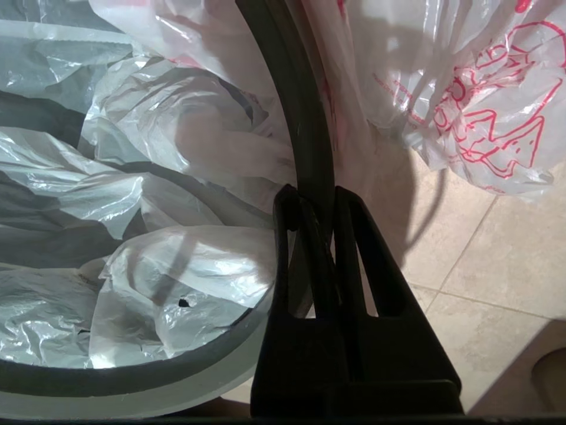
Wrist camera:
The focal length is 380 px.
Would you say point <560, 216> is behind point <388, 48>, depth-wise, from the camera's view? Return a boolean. true
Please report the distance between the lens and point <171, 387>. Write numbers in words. seventeen centimetres
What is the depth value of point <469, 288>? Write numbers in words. fifty centimetres
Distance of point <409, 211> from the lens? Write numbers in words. forty-five centimetres
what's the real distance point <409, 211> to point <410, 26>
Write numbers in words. twenty-one centimetres
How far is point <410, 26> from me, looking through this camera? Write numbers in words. thirty-one centimetres
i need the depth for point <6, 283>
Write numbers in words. nineteen centimetres
